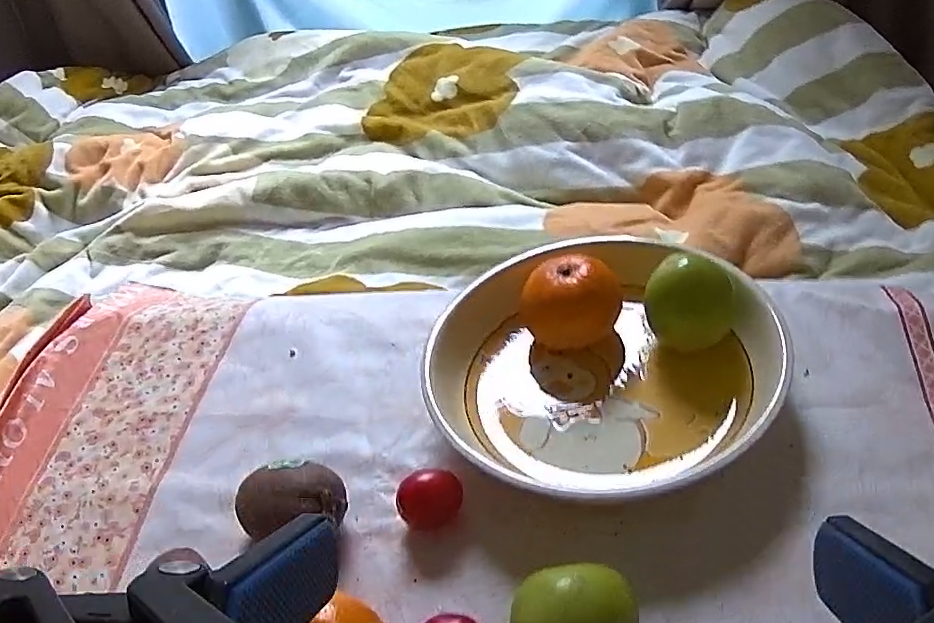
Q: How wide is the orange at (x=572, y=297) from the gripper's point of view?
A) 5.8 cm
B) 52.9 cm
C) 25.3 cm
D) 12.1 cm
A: A)
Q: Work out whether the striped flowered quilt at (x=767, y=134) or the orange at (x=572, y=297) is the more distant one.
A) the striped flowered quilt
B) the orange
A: A)
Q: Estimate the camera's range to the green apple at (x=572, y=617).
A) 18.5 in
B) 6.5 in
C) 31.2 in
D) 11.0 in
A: D)
